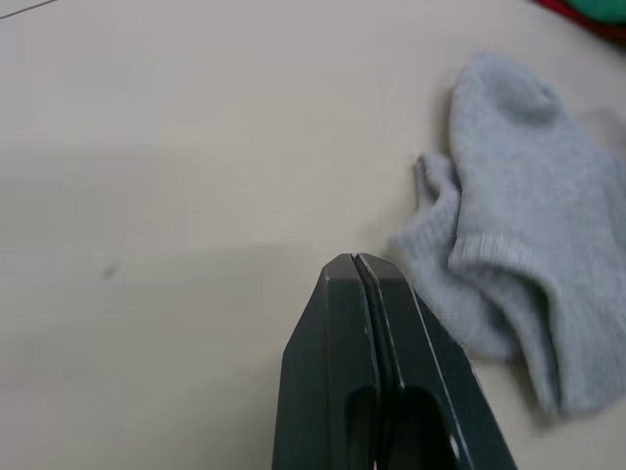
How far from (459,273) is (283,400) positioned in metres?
0.095

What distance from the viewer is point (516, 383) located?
13.4cm

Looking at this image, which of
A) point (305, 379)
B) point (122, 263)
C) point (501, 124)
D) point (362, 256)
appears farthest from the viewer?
point (501, 124)

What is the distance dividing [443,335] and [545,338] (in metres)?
0.096

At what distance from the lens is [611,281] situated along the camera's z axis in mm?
157

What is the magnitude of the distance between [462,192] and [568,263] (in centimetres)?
5.3

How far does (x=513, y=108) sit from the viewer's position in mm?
200

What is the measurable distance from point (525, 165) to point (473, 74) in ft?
0.181

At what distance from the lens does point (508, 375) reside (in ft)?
0.440

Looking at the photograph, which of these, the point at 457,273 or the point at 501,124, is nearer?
the point at 457,273

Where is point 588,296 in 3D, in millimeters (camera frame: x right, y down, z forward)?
(110, 25, 146)

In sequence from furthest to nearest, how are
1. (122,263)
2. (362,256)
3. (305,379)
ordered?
1. (122,263)
2. (362,256)
3. (305,379)

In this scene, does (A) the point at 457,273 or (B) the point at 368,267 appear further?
(A) the point at 457,273

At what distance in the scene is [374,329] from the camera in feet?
0.214

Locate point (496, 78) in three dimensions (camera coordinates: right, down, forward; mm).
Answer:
(100, -81, 199)

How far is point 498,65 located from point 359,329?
0.198 m

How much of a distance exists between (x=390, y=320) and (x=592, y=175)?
7.81 inches

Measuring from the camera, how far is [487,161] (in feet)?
0.554

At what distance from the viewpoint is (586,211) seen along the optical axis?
0.181 meters

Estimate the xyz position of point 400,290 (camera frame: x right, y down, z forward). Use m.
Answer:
(0.017, 0.011, 0.071)

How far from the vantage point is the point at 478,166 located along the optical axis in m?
0.163

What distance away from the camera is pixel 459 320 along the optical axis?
0.421 ft

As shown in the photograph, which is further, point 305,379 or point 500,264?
point 500,264
